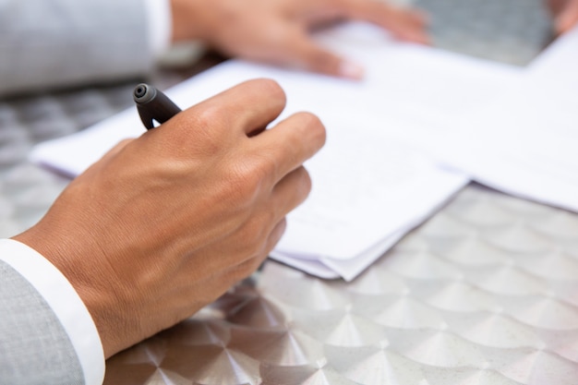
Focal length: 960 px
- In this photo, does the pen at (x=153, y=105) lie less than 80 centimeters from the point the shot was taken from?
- yes
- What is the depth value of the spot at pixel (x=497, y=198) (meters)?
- 0.554 meters
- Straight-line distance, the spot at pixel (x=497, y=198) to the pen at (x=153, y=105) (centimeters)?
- 22.5 centimeters
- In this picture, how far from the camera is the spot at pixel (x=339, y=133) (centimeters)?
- 59.3 centimeters
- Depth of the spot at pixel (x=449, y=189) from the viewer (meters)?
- 0.543 meters
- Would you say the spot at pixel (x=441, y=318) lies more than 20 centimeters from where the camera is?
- yes
